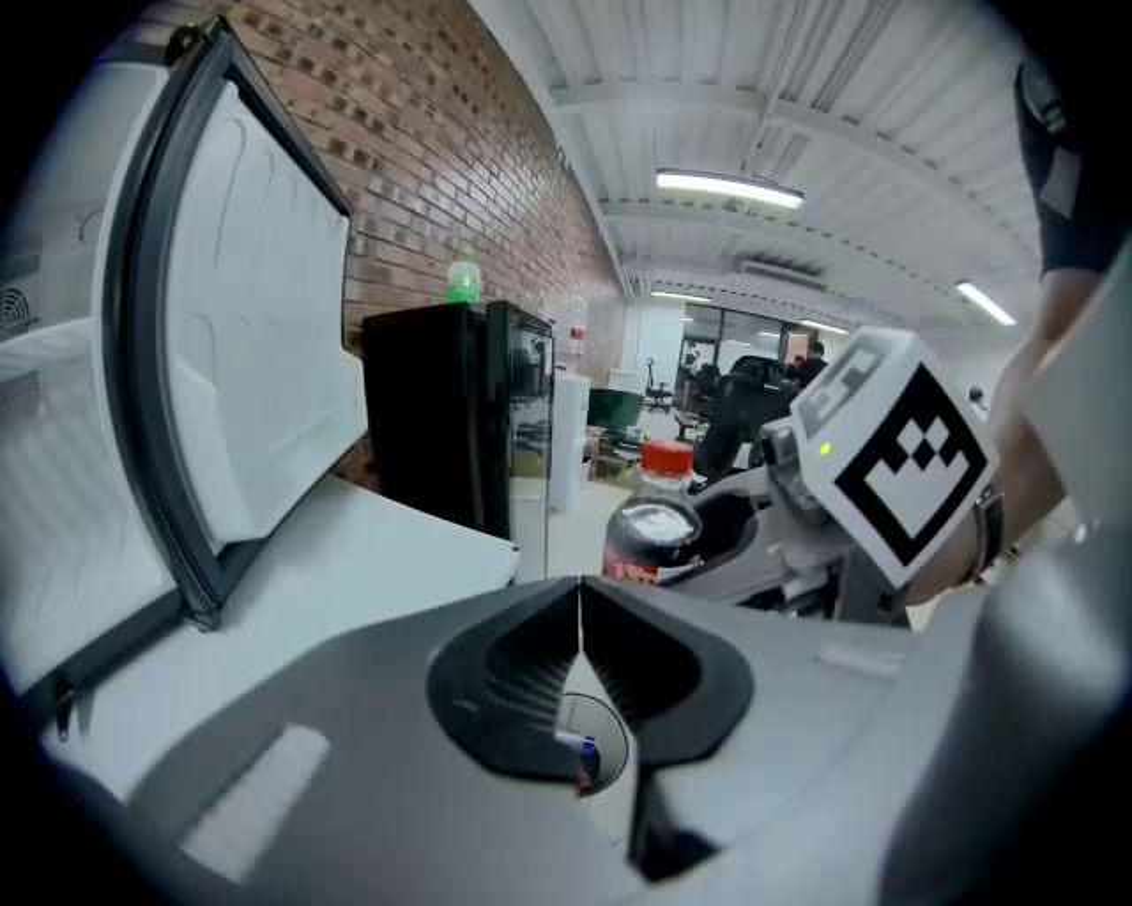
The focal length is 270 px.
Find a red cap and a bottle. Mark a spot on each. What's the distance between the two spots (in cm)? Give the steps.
Red cap: at (665, 457), depth ≈ 14.6 cm
Bottle: at (655, 529), depth ≈ 13.9 cm
Offset in the image plane ≈ 4.0 cm
Depth offset = 14.6 - 13.9 = 0.7 cm
Straight-line distance = √(offset in the image plane² + depth offset²) = √(4.0² + 0.7²) = 4.1 cm
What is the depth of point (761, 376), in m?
1.169
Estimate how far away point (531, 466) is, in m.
0.721
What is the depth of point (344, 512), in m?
0.294
